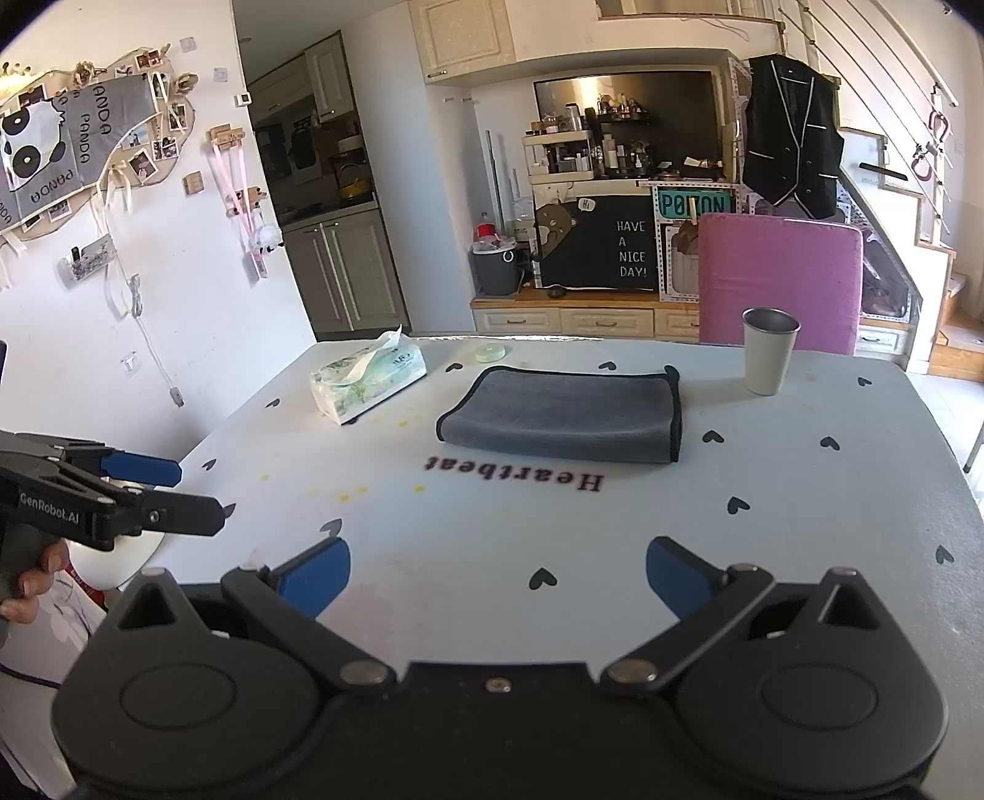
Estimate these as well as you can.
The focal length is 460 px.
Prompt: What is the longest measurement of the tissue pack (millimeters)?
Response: 187

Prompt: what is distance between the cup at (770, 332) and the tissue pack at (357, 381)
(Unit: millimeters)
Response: 584

